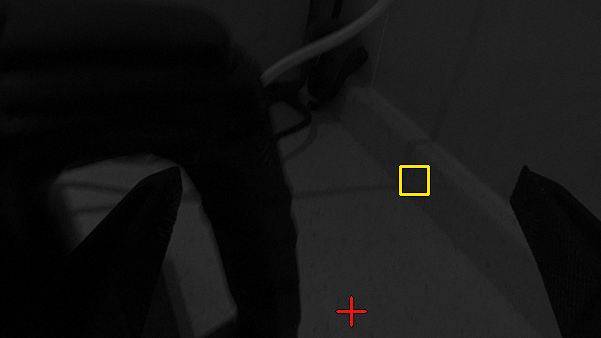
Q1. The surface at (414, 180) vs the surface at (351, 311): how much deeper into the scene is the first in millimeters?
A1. 88 millimeters

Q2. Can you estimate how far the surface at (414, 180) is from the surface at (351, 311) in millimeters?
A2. 130 millimeters

